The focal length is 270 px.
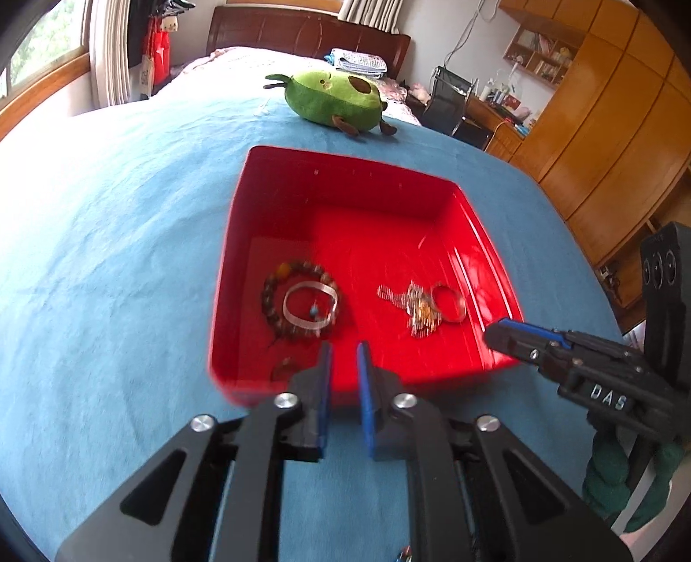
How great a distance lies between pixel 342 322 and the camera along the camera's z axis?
0.773 feet

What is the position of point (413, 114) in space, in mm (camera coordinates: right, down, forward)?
(602, -1477, 2028)

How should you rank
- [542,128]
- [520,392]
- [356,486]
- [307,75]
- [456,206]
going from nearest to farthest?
[356,486]
[520,392]
[456,206]
[307,75]
[542,128]

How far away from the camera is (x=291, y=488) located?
0.149 m

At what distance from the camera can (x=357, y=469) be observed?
169 millimetres

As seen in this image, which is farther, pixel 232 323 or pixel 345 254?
pixel 345 254

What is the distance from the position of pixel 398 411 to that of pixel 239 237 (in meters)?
0.183

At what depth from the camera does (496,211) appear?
444 millimetres

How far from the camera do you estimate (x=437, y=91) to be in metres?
1.846

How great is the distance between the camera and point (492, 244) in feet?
0.839

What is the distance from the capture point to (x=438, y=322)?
26.1 cm

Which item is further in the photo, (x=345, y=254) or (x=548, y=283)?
(x=548, y=283)

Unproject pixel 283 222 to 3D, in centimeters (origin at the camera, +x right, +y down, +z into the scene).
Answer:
(-6.6, -6.2, 28.0)

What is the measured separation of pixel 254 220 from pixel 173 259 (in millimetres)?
94

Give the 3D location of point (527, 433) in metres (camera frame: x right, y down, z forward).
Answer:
(0.206, 0.170, 0.218)

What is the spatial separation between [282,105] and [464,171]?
1.295 ft

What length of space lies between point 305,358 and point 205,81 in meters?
1.808

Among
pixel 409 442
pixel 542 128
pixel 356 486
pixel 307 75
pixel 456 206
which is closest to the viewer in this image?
pixel 409 442

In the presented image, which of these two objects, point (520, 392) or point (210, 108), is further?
point (210, 108)

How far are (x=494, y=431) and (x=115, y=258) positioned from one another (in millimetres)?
312

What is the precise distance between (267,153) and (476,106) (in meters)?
2.611

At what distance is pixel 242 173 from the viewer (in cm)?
21.2

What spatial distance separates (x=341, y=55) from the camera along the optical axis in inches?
62.62
